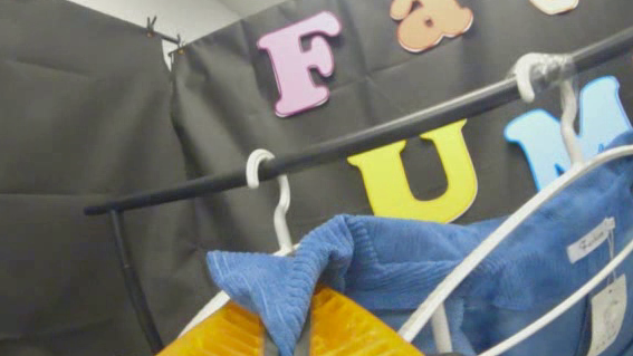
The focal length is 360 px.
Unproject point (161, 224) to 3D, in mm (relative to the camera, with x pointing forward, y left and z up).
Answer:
(983, 446, -177)

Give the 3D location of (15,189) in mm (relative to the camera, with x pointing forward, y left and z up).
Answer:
(613, 680, -83)

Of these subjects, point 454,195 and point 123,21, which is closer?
point 454,195

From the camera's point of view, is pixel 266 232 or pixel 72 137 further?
pixel 266 232

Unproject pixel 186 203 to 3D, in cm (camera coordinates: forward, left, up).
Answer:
(108.5, 40.4, -10.6)

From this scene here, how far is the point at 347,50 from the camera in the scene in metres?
1.037

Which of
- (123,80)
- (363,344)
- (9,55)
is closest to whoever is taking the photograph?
(363,344)

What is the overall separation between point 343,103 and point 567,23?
0.750 meters

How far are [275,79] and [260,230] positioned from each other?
0.542 meters

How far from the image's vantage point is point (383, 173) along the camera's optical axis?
948 mm

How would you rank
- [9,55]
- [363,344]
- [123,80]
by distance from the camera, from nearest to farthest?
[363,344]
[9,55]
[123,80]

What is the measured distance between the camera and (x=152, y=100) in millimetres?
1111

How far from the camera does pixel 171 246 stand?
3.232 ft

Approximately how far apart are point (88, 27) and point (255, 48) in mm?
607

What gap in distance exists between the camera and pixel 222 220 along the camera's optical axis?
1054mm

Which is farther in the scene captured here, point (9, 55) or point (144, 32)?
point (144, 32)

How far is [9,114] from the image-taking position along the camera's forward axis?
0.631m

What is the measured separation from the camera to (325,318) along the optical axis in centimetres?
12.3

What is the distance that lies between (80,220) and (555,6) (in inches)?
58.02

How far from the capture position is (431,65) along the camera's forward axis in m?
0.942

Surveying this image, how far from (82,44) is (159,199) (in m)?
0.932

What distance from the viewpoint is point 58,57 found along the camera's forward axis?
79.8 centimetres

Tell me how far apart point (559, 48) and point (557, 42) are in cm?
2.2
